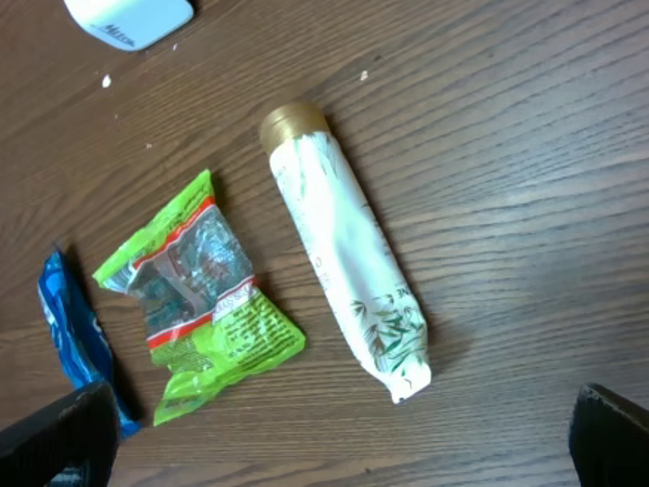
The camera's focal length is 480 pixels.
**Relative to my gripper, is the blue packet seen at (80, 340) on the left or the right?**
Left

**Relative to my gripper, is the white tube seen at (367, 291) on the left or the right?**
Right

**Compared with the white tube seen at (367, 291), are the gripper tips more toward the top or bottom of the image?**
Bottom

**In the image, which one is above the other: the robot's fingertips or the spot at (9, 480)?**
The robot's fingertips

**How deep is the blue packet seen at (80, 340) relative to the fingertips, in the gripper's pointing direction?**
29.1 cm

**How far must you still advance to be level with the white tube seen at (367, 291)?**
18.6 cm

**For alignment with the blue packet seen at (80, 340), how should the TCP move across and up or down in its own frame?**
24.6 cm left / 20.7 cm down

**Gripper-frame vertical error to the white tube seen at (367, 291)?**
8.7 cm down

